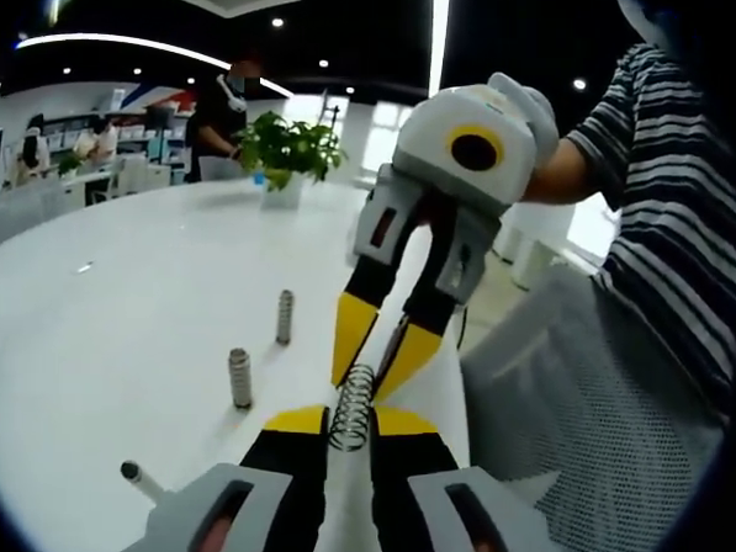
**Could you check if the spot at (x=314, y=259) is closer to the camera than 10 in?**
No

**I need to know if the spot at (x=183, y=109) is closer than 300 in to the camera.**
Yes

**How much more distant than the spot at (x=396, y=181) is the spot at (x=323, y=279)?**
About 9.9 in

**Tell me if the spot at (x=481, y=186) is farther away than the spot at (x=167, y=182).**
No

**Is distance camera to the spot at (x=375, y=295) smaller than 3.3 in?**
No

